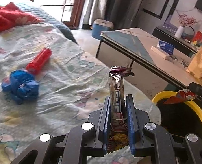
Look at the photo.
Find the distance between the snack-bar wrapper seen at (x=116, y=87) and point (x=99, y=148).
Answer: approx 6 cm
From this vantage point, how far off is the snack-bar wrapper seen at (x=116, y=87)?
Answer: 11 cm.
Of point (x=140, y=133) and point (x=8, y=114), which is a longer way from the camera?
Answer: Point (x=8, y=114), I'd say.
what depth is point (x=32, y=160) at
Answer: Around 6 cm.
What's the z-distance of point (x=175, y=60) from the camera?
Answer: 100 cm.
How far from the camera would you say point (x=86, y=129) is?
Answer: It's roughly 8 cm from the lens.
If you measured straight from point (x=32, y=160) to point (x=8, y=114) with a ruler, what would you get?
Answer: roughly 20 cm
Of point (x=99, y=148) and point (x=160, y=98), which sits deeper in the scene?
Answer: Point (x=160, y=98) is deeper.
